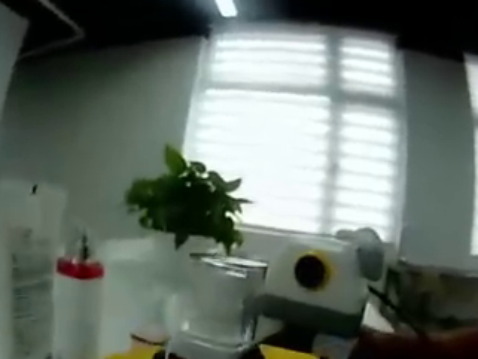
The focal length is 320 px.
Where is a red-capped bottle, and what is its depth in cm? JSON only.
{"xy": [78, 321], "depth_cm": 23.4}
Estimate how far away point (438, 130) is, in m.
1.926
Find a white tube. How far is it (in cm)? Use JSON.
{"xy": [29, 298], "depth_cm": 16.6}
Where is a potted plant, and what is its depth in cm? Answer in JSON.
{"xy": [192, 201], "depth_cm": 86.9}
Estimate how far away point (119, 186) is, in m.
2.632
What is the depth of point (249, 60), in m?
2.493
